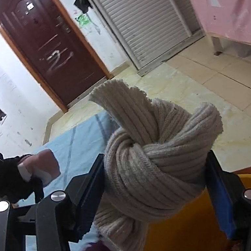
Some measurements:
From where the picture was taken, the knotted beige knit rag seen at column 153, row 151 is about 0.10 m away.
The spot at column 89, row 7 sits 1.92 m from the camera.
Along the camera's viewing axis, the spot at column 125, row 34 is 1.97 m out.
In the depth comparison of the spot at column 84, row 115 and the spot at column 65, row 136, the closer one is the spot at column 65, row 136.
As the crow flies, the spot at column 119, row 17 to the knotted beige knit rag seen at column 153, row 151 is 2.09 m.
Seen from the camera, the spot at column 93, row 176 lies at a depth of 0.10 m.
